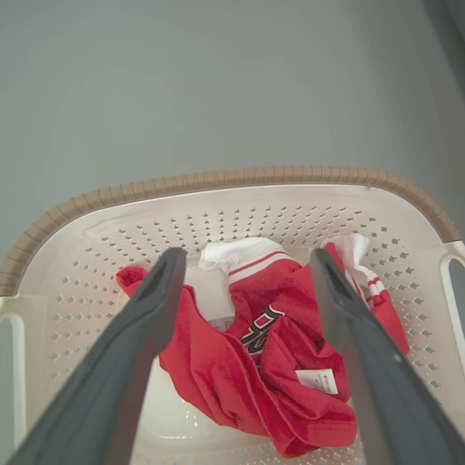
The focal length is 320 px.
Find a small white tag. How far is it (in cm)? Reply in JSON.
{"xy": [318, 382], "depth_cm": 23.4}
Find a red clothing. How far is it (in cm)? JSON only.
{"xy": [277, 361], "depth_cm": 23.6}
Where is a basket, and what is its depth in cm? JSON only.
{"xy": [231, 177], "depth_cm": 22.1}
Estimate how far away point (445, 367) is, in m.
0.231
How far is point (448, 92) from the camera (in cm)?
44.1
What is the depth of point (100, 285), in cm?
27.2
